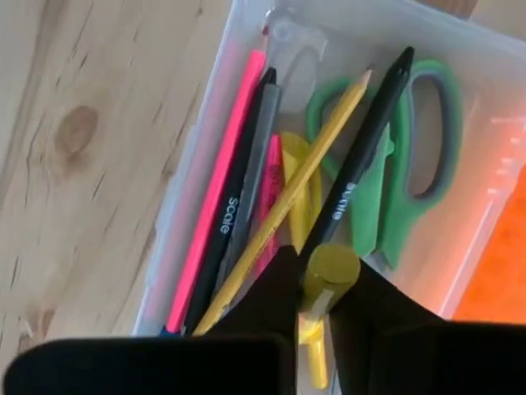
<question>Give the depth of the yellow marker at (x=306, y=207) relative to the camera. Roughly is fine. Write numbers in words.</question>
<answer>seventeen centimetres</answer>
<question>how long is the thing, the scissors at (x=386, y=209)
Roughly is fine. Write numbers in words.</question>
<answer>nine centimetres</answer>
